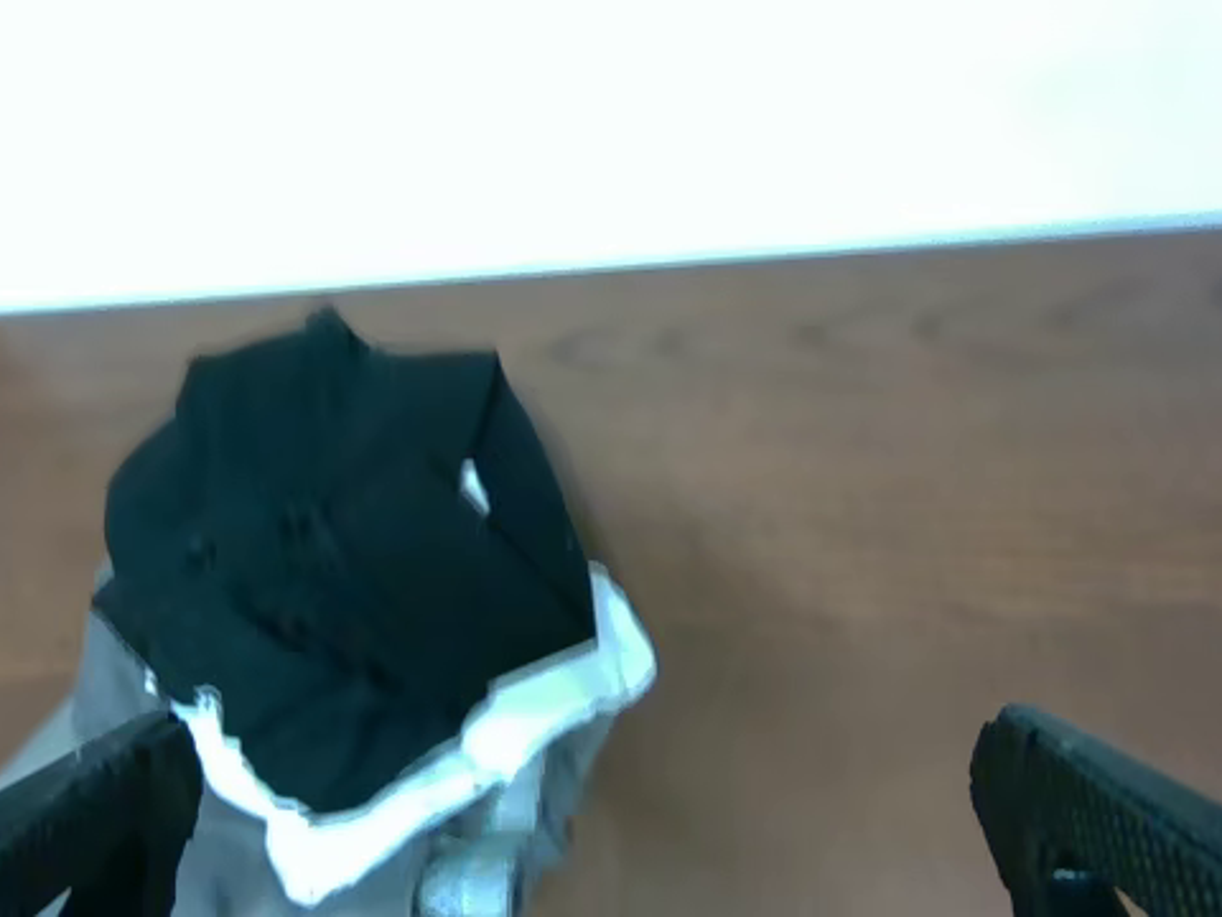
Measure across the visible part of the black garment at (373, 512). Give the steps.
Actual span ≈ 20.5 cm
Edge pixels: (153, 671), (519, 408)
Span in the image = √((519 − 153)² + (671 − 408)²) = 451 px
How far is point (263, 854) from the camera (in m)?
0.370
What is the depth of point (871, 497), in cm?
55.4
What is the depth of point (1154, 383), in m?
0.598
